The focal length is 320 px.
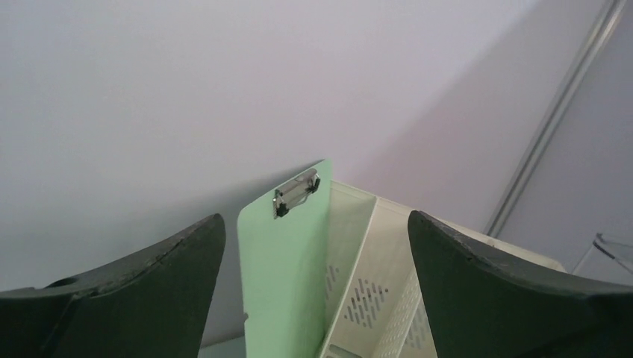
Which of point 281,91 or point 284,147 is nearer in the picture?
point 281,91

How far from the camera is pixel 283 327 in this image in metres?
0.364

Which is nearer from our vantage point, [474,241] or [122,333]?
[122,333]

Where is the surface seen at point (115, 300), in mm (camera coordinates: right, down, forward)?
(-45, 27, 70)

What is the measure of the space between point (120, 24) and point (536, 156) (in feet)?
2.824

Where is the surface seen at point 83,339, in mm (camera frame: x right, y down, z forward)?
(-46, 31, 62)

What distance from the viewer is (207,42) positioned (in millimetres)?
297

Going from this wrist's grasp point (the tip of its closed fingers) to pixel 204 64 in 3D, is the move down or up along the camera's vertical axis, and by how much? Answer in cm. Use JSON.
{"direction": "up", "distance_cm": 12.8}

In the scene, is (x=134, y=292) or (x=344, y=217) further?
(x=344, y=217)

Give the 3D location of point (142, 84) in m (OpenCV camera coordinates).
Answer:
(-0.156, -0.085, 0.284)

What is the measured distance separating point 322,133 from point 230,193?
0.455ft

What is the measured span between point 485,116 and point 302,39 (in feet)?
1.424

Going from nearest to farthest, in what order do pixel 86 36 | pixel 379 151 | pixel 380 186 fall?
pixel 86 36 → pixel 379 151 → pixel 380 186

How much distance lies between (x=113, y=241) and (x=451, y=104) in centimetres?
52.2

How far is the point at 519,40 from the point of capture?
0.560 meters

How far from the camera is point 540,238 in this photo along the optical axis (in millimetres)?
777

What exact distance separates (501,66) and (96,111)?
2.008ft

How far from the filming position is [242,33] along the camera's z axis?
309mm

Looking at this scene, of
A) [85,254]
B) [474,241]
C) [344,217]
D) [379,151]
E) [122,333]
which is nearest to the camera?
[122,333]

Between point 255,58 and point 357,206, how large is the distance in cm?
23.6

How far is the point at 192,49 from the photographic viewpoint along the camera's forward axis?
29.2 cm

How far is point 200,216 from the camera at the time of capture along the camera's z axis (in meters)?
0.376

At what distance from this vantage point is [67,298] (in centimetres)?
5.7

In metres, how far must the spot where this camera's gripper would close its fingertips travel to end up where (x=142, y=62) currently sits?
0.230

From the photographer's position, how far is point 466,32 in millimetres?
481

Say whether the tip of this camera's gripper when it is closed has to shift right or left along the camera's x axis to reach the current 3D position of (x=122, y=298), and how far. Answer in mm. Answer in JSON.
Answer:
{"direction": "left", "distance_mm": 43}

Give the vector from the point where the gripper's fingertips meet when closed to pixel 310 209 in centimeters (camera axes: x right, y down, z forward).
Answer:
(-0.8, 1.8, 25.1)
